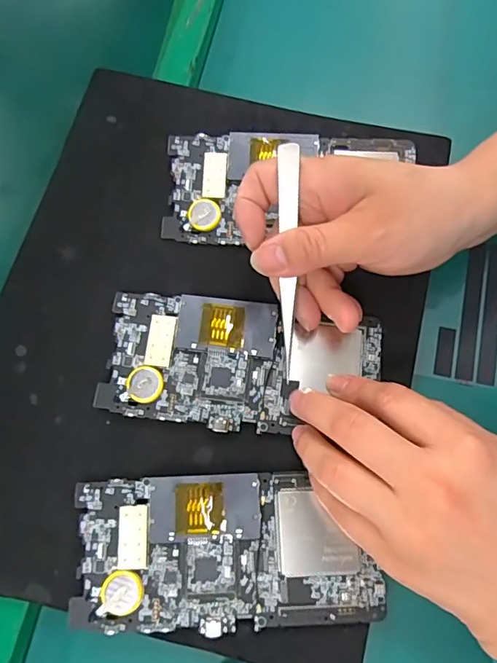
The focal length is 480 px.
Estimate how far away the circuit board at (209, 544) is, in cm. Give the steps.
Edge pixels: (69, 602), (386, 590)
Physical size across the view ≈ 16.2 cm
Size in pixels = √((386 - 69)² + (602 - 590)²) = 317 px
Depth = focal length × physical size / size in pixels = 480 × 16.2 / 317 = 24.5 cm
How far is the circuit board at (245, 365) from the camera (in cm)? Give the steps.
Edge pixels: (114, 348), (379, 378)
Physical size across the view ≈ 15.2 cm
Size in pixels = √((379 - 114)² + (378 - 348)²) = 267 px
Depth = focal length × physical size / size in pixels = 480 × 15.2 / 267 = 27.3 cm
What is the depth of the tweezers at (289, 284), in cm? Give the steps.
Edge pixels: (287, 143), (287, 383)
Physical size across the view ≈ 12.7 cm
Size in pixels = 383 - 143 = 240 px
Depth = focal length × physical size / size in pixels = 480 × 12.7 / 240 = 25.4 cm
